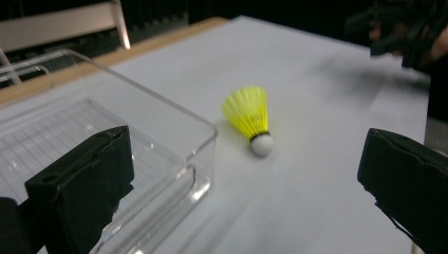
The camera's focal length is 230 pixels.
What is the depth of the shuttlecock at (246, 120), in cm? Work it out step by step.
Physical size: about 7.4 cm
Opposite edges: (241, 88), (250, 145)
Apparent size = sqrt((250 - 241)^2 + (145 - 88)^2) = 58 px
Distance = focal length * physical size / apparent size = 230 * 7.4 / 58 = 29.3 cm
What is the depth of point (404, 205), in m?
0.071
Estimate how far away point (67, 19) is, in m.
1.446
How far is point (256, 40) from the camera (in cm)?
56.5
